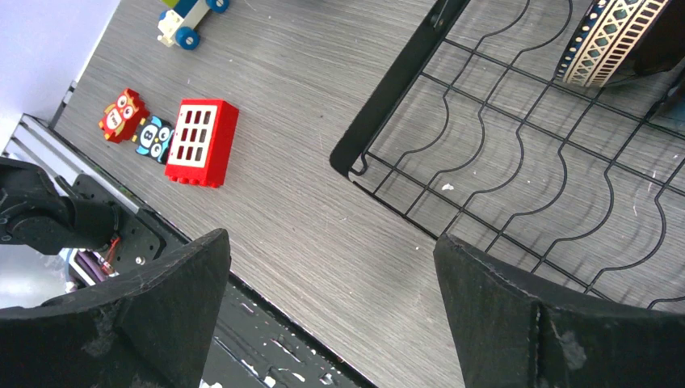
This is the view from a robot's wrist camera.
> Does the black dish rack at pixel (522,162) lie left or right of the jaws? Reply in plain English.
Compared with the jaws, the black dish rack at pixel (522,162) is off to the right.
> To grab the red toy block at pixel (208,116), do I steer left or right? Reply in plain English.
The red toy block at pixel (208,116) is positioned to the gripper's left.
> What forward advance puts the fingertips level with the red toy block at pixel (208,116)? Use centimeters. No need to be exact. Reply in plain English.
The approach-axis offset between the TCP and the red toy block at pixel (208,116) is 25cm.
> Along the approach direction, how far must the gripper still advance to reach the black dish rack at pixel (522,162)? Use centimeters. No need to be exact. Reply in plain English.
Along where the gripper points, the separation between its tips and the black dish rack at pixel (522,162) is 13cm.
